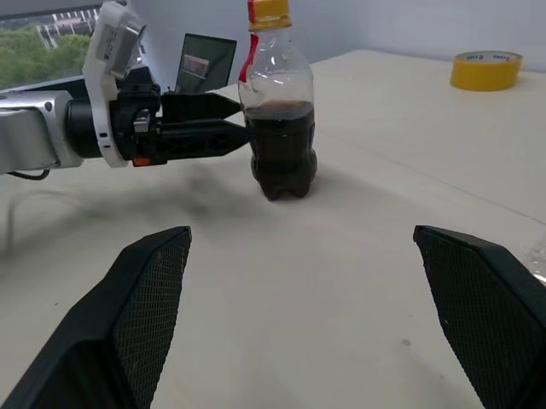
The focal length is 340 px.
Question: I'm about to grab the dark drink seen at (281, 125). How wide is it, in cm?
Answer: 5.1 centimeters, roughly.

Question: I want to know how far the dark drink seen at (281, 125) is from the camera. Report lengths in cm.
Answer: The depth is 26.3 centimeters.

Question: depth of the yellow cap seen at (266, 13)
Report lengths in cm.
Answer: The camera is 23.9 centimeters from the yellow cap seen at (266, 13).

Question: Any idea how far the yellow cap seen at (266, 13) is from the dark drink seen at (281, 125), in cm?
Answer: Approximately 8.0 centimeters.

